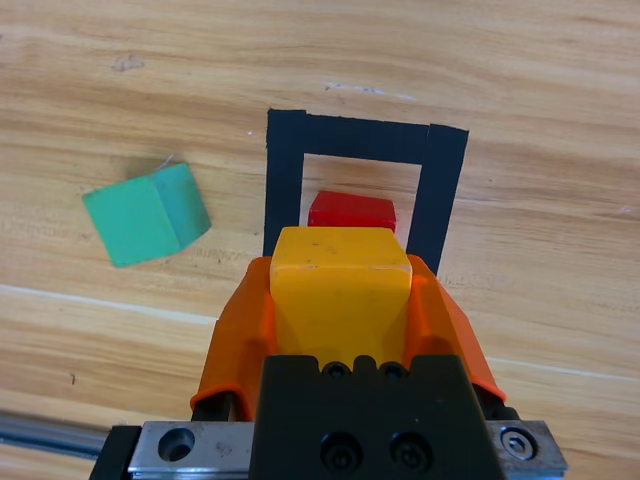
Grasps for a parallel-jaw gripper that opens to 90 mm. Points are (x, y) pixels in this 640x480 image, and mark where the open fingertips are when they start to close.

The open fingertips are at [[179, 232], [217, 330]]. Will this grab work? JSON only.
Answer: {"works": false, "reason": "finger_hits_object"}

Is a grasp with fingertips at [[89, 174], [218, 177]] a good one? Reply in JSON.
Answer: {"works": true}

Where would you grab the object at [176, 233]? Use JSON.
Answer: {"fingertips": [[119, 134], [169, 282]]}

